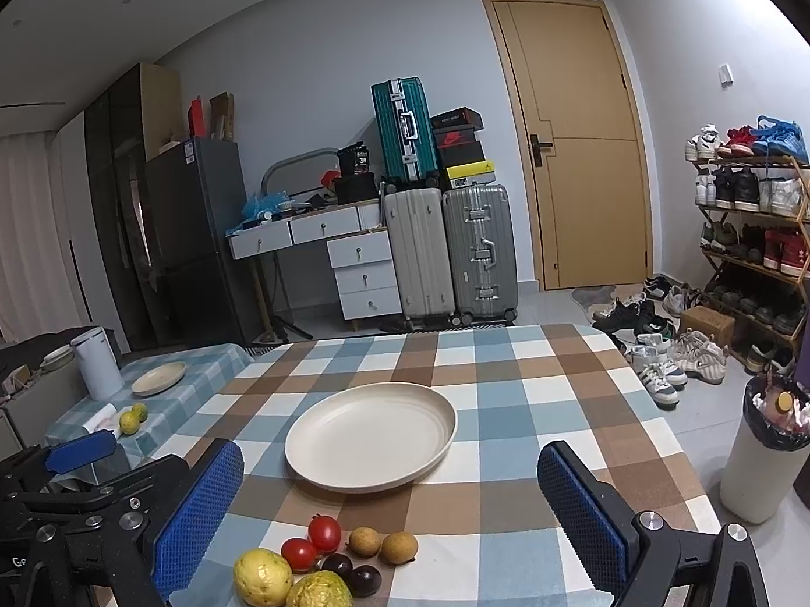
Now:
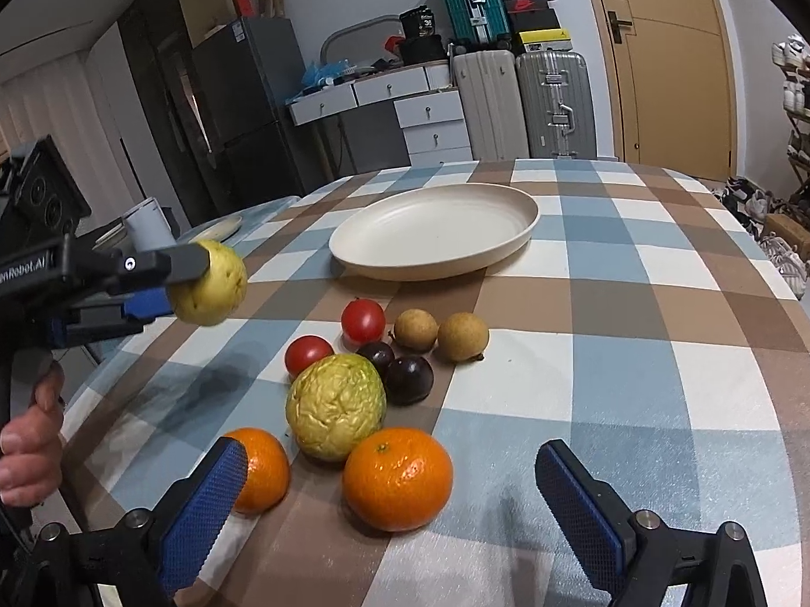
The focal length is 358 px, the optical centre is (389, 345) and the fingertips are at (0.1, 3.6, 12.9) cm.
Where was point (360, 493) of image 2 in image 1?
out of view
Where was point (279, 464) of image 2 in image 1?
out of view
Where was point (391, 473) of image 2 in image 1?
out of view
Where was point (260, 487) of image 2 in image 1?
out of view
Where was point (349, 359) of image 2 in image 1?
[327, 579]
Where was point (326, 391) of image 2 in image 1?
[317, 603]
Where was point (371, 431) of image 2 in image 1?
out of view
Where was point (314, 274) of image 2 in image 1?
[272, 472]
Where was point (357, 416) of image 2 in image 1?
out of view
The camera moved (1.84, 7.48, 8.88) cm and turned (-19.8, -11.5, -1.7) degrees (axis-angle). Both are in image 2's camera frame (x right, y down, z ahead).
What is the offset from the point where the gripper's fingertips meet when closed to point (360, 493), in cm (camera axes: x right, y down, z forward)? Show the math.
In image 1: out of view, so can't triangulate
Depth by eye ~ 12.3 cm
Right of the camera ~ -1.1 cm
Down from the camera ~ 5.4 cm
Offset = (right, down, depth) - fingertips = (-1.1, 5.4, 12.3) - (0.1, 3.6, 12.9) = (-1.2, 1.8, -0.6) cm
If I closed now, would that point be between the fingertips? maybe
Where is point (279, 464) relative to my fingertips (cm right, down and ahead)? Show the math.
In image 1: out of view, so can't triangulate
Depth by eye ~ 15.5 cm
Right of the camera ~ -5.1 cm
Down from the camera ~ 5.5 cm
Offset = (right, down, depth) - fingertips = (-5.1, 5.5, 15.5) - (0.1, 3.6, 12.9) = (-5.2, 1.9, 2.6) cm
If I closed now, would that point be between the fingertips? no
